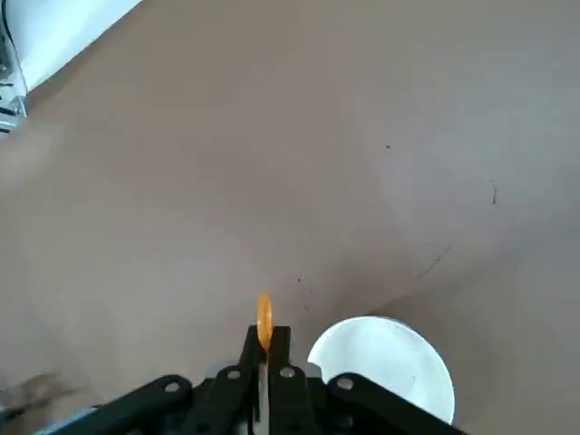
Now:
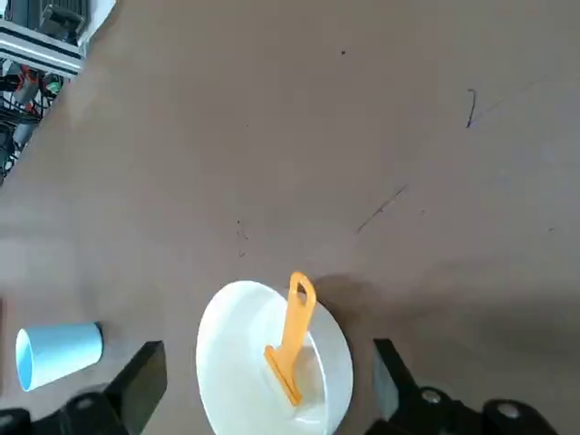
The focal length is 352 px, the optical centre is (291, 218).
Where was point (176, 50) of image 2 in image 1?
[186, 123]
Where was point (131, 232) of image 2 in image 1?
[145, 302]
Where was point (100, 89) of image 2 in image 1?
[58, 151]
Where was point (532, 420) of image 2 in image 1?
on the gripper
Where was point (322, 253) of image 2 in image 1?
[392, 295]
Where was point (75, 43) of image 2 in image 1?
[1, 96]
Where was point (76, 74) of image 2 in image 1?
[8, 132]
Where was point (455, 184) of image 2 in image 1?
[491, 240]
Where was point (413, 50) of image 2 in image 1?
[447, 151]
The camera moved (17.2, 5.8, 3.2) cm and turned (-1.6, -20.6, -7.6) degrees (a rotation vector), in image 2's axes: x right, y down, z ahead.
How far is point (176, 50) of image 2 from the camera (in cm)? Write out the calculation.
Match in image 1: (186, 123)
Lens distortion: small
Corrected for the turn = (186, 123) rotated by (1.6, 20.6, 7.6) degrees = (329, 111)
Parallax in x = 329 − 176 = 153 px
Pixels from centre = 329 − 291 = 38 px
Depth = (focal length × move right − pixels from centre × move ahead) ÷ parallax = (352 × 17.2 − 38 × 3.2) ÷ 153 = (6054.4 − 121.6) ÷ 153 = 5932.8 ÷ 153 = 38.8 cm
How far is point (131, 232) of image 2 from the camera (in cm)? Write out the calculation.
Match in image 1: (145, 302)
Lens distortion: small
Corrected for the turn = (145, 302) rotated by (1.6, 20.6, 7.6) degrees = (271, 275)
Parallax in x = 271 − 131 = 140 px
Pixels from centre = 271 − 291 = -20 px
Depth = (focal length × move right − pixels from centre × move ahead) ÷ parallax = (352 × 17.2 − (-20) × 3.2) ÷ 140 = (6054.4 − (-64)) ÷ 140 = 6118.4 ÷ 140 = 43.7 cm
